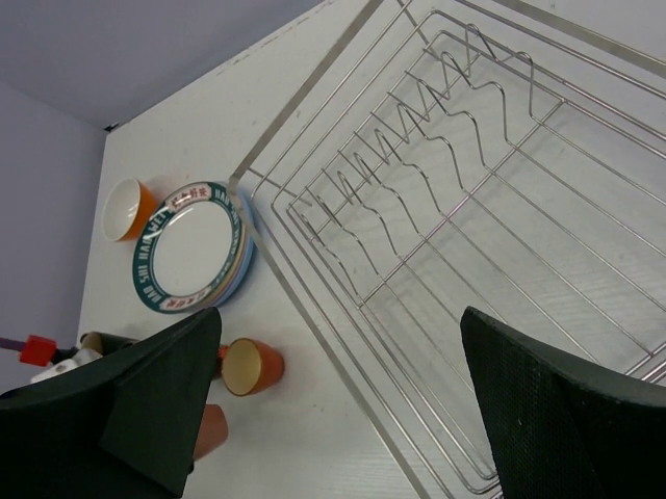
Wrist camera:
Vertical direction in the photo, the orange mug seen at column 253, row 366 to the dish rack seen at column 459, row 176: up.
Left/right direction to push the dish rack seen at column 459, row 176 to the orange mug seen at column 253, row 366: left.
